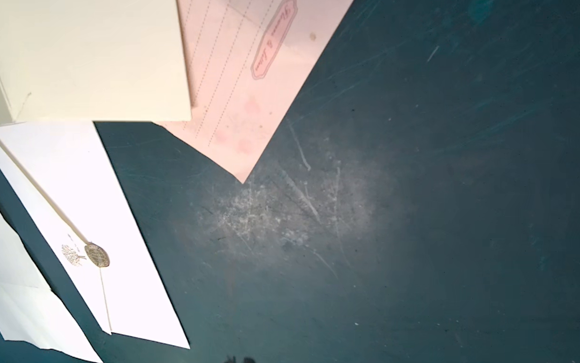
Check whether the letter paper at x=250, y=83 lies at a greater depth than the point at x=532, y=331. Nope.
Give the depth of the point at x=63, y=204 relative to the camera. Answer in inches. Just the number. 8.7
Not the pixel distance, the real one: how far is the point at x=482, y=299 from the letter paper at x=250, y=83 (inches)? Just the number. 6.4
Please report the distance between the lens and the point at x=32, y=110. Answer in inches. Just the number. 7.3
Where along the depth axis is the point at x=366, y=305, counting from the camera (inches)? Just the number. 8.2
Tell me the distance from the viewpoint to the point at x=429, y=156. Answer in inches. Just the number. 6.2
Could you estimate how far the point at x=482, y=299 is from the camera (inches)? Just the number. 7.5
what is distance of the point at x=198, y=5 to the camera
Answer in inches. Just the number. 5.5
